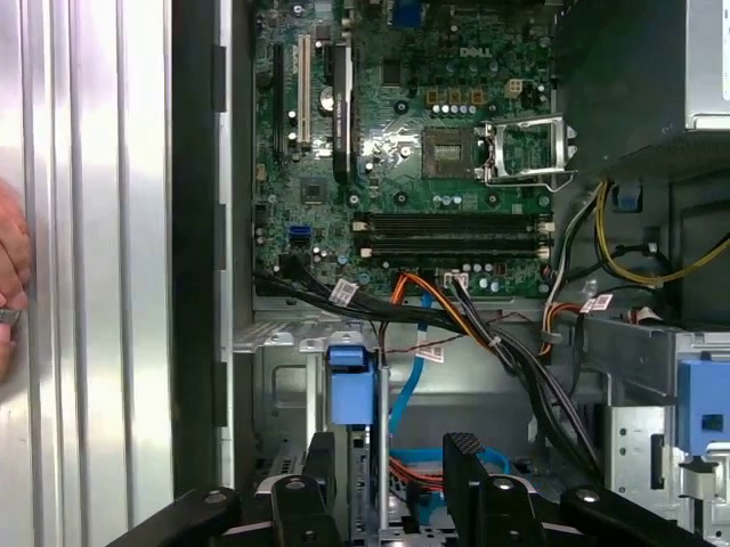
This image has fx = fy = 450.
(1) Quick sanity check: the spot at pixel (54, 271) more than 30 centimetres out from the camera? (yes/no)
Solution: Yes
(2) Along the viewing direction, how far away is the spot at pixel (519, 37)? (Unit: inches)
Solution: Its depth is about 15 inches.
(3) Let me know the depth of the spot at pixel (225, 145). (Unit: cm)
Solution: 22 centimetres, roughly.
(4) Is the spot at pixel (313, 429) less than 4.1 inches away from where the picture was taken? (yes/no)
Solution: No
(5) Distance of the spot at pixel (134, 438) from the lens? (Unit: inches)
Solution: Maybe 15 inches.
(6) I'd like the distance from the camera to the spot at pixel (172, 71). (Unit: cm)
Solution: It's about 21 centimetres away.
